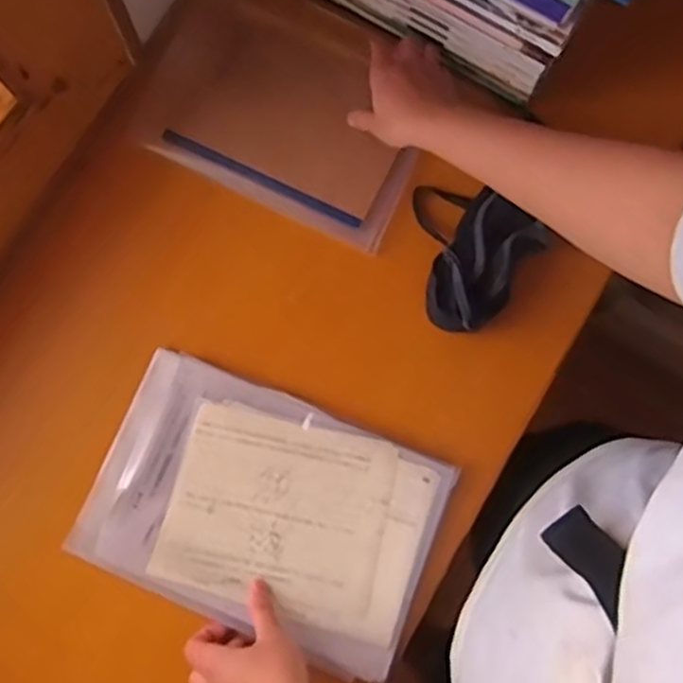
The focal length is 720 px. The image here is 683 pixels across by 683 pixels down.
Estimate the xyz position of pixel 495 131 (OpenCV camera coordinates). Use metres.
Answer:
(0.110, -0.150, 0.509)

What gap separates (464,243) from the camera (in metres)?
0.64

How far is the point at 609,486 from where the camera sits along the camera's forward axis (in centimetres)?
52.9

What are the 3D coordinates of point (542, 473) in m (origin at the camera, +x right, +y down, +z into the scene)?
(0.244, 0.158, 0.908)

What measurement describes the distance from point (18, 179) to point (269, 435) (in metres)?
0.31

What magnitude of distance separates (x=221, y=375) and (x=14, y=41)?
31.4 centimetres

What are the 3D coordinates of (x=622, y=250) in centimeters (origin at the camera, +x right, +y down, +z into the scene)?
(17.3, -5.7, 44.9)

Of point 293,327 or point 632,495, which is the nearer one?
point 632,495

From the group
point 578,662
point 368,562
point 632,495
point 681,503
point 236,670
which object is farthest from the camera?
point 368,562

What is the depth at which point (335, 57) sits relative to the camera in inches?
26.73

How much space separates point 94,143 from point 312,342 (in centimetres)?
28.7

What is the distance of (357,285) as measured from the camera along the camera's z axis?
676mm

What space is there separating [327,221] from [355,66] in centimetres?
15.5

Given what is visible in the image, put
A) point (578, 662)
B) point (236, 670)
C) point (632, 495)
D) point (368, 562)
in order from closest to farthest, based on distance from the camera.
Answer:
point (578, 662)
point (632, 495)
point (236, 670)
point (368, 562)

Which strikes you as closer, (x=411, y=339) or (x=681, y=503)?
(x=681, y=503)

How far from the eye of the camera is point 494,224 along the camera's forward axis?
0.63 m

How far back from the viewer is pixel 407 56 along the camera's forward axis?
24.67 inches

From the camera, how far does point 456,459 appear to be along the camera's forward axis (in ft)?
2.22

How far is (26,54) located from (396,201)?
13.24 inches

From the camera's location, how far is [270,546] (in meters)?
0.63

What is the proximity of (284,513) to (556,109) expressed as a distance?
0.45 metres

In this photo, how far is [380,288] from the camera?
67.5cm

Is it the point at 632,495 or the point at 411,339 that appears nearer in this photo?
the point at 632,495
